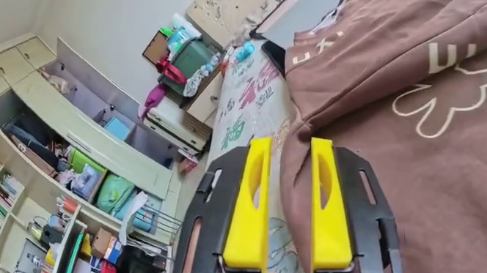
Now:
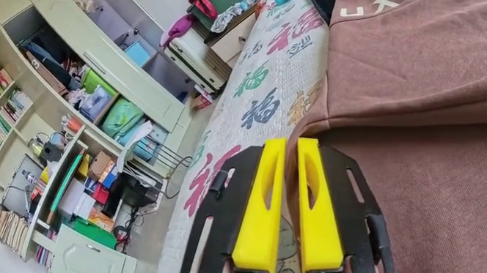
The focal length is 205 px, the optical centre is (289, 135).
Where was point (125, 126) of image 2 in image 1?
[119, 200]
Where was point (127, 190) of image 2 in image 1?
[134, 263]
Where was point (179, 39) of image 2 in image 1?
[155, 109]
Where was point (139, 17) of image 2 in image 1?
[113, 92]
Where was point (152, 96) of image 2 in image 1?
[140, 168]
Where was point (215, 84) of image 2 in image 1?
[197, 145]
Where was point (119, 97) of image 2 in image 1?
[108, 173]
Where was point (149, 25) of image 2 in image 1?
[124, 99]
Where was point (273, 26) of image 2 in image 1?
[240, 82]
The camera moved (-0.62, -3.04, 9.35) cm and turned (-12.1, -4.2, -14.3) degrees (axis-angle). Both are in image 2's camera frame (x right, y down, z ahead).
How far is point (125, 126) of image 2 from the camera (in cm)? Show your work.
Match in image 1: (119, 200)
Lens distortion: too large to triangulate
Depth by eye ≈ 167.5 cm
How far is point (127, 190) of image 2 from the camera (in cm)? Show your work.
Match in image 1: (134, 263)
Lens distortion: too large to triangulate
Depth by eye ≈ 150.9 cm
